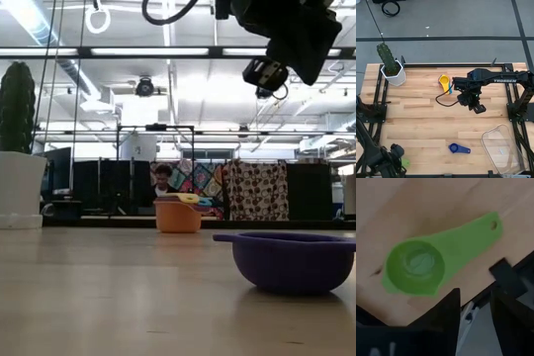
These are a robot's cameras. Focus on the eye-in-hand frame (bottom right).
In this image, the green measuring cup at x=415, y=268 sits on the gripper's left.
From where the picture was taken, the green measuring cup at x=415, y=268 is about 191 millimetres away.
